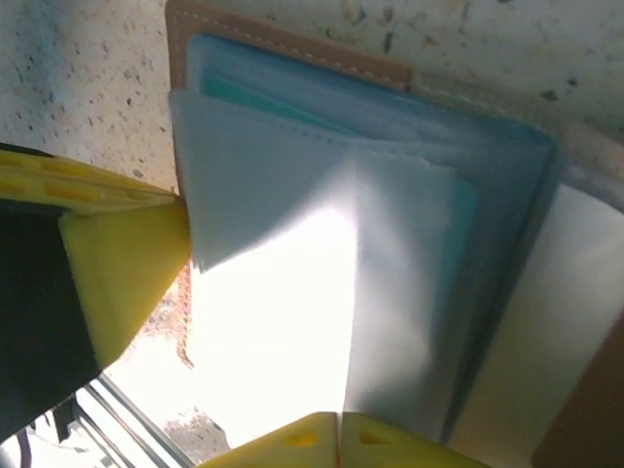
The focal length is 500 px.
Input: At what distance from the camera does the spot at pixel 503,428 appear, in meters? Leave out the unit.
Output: 0.084
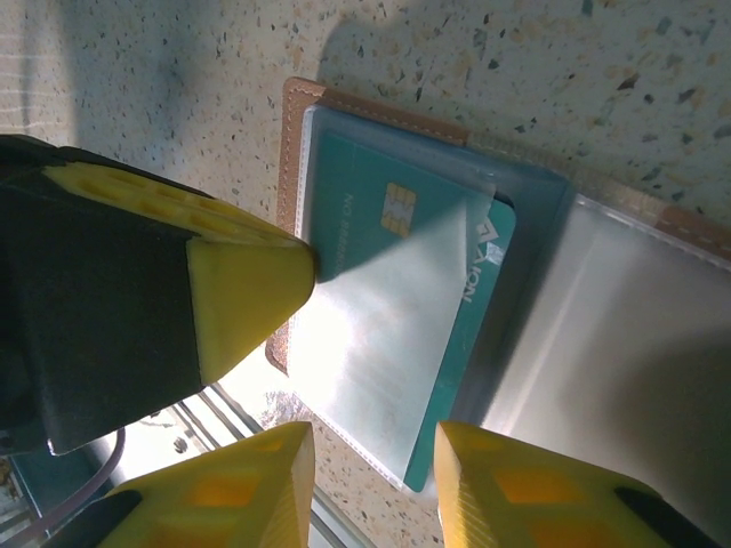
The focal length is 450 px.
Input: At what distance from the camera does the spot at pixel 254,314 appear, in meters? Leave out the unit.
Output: 0.104
